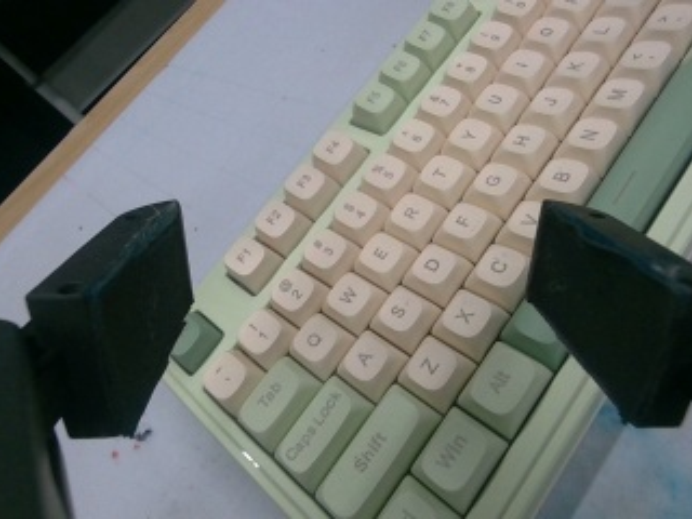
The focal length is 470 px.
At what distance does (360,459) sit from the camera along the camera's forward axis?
5.29 inches

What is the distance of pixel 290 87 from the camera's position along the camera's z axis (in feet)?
0.96

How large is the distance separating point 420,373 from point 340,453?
34 mm

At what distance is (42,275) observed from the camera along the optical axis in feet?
0.97

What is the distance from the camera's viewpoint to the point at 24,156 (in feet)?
4.64

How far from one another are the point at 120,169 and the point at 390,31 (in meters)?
0.20

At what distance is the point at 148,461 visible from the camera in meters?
0.20

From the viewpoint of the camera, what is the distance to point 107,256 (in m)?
0.08

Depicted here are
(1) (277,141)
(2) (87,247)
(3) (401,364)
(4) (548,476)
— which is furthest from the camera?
(1) (277,141)

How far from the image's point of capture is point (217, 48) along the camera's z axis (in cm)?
35.9

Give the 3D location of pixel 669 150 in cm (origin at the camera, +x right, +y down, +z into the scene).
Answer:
(10.0, -3.4, 14.6)

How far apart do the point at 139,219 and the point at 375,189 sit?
0.10m

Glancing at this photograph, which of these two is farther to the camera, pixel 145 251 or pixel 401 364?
pixel 401 364

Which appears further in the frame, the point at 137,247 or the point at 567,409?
the point at 567,409

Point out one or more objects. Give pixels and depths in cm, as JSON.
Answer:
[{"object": "pale green keyboard", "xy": [440, 260], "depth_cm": 15.6}, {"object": "light grey table", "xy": [234, 98], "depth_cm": 31.3}]

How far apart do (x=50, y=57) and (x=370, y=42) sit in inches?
57.45

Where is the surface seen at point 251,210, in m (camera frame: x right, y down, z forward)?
(-0.051, -0.026, 0.251)

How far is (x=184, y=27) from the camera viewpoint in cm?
42.0
